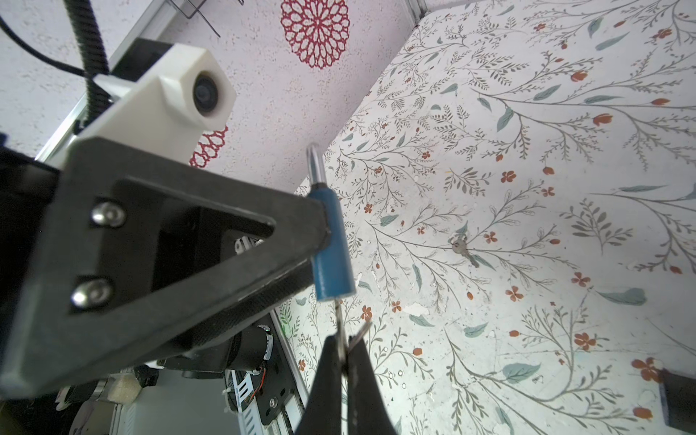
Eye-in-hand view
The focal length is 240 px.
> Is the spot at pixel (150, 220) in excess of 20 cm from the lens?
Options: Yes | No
No
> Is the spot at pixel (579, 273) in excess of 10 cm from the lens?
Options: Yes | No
Yes
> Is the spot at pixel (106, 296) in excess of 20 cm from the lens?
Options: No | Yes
No
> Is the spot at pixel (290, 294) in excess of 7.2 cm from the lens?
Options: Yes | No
Yes
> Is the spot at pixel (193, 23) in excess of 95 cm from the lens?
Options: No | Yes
No
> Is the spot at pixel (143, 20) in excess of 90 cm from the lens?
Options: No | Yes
No
